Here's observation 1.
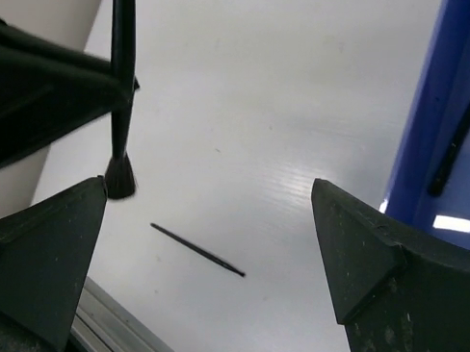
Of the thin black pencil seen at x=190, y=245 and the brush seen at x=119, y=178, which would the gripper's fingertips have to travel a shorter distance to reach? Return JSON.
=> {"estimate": "brush"}
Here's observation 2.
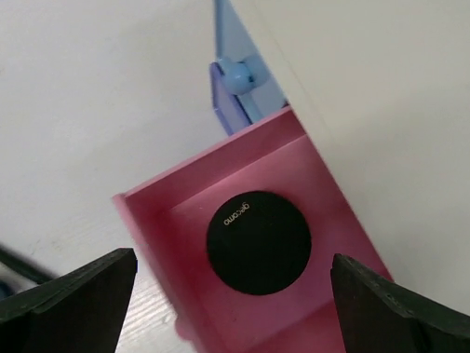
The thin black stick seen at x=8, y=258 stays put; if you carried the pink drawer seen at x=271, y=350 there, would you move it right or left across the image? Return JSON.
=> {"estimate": "left"}
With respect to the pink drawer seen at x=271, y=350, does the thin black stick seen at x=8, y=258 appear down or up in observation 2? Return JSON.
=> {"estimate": "up"}
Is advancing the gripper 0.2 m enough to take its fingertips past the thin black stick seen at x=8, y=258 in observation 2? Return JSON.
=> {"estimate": true}
